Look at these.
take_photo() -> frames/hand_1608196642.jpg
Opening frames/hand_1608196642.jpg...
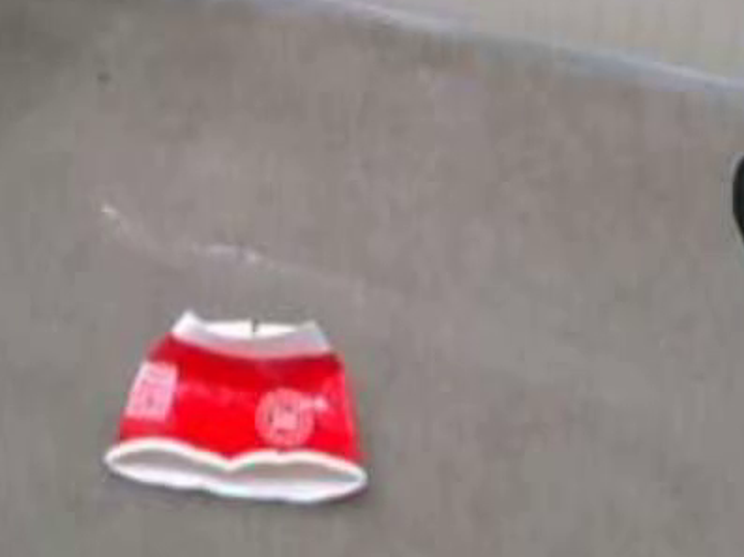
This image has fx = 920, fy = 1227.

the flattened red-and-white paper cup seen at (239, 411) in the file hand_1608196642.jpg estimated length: 15.6cm
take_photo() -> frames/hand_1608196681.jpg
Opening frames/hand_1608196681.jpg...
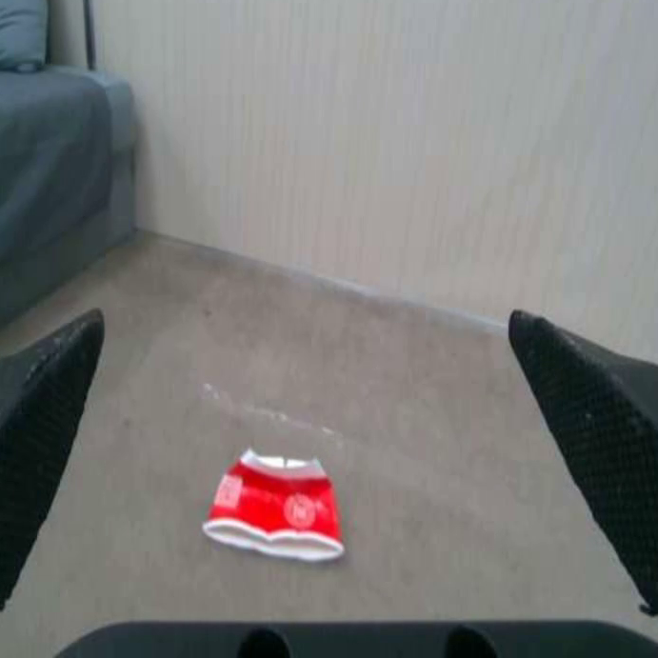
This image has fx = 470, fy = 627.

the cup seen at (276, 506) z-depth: 58.5cm
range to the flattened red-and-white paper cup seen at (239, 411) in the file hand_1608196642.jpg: 62.3cm
